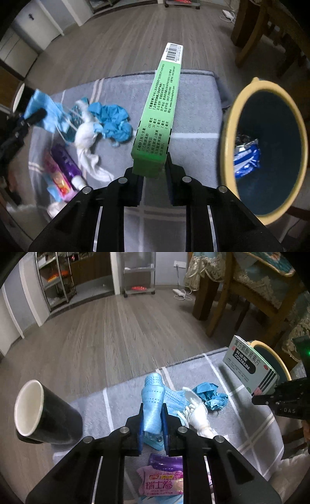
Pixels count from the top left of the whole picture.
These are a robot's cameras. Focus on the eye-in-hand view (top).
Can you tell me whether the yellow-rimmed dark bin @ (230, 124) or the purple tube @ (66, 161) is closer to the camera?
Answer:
yellow-rimmed dark bin
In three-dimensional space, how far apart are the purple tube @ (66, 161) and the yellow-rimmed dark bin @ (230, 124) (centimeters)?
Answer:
27.3
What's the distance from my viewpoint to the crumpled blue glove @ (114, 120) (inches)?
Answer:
6.6
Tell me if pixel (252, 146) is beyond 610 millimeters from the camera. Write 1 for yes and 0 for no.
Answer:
0
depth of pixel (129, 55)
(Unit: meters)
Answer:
0.538
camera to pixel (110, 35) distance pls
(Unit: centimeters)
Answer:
64.6
